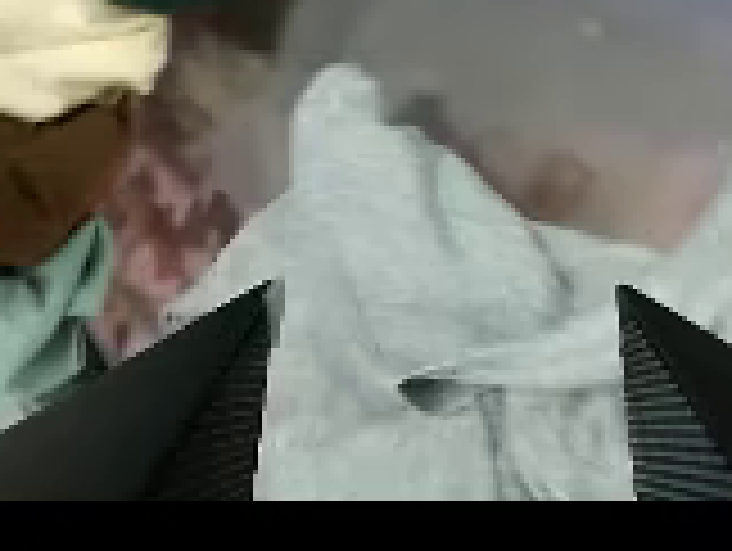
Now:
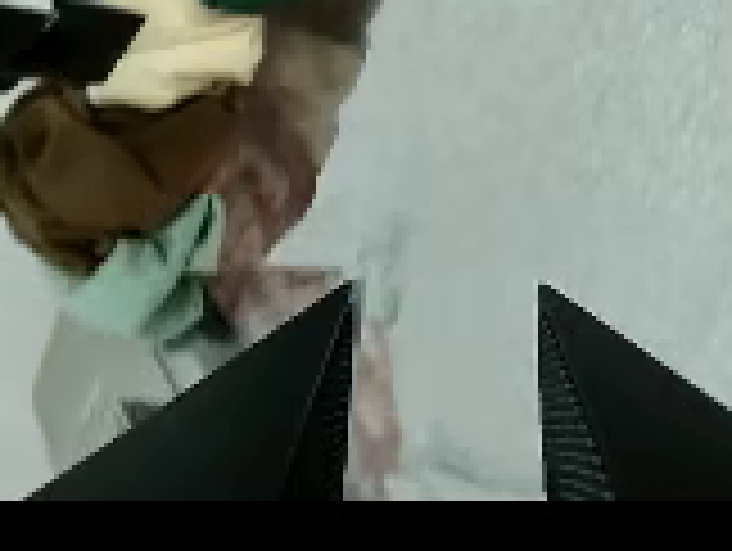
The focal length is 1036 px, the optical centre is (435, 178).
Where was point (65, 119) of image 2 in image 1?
out of view
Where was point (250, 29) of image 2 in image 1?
[154, 30]
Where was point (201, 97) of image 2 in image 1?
[91, 106]
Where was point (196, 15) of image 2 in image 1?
[93, 10]
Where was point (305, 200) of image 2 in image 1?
[216, 235]
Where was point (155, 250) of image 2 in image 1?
[31, 290]
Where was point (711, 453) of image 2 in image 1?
on the gripper
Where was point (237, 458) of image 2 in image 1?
on the gripper
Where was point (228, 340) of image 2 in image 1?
hidden
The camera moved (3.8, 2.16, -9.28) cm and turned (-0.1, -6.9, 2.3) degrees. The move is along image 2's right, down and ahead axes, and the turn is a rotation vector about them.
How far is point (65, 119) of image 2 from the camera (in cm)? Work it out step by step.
In image 1: out of view, so can't triangulate
Depth ≈ 84.4 cm
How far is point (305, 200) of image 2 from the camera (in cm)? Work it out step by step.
In image 1: (216, 235)
Lens distortion: small
Corrected for the turn = (216, 235) rotated by (0.1, 6.9, -2.3) degrees = (346, 238)
Shift in x = 346 - 305 = 41 px
Pixels from centre = 346 - 435 = -89 px
Depth = (focal length · move right - pixels from centre · move ahead) / shift = (1036 · 3.8 - (-89) · (-9.28)) / 41 = (3936.8 - 825.92) / 41 = 3110.88 / 41 = 75.9 cm
